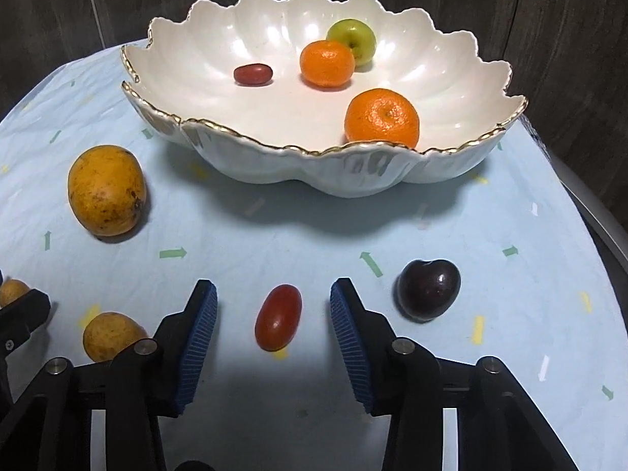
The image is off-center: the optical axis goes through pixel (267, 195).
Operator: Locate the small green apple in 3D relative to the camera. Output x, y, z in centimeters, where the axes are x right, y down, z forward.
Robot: (7.0, -15.3, 24.3)
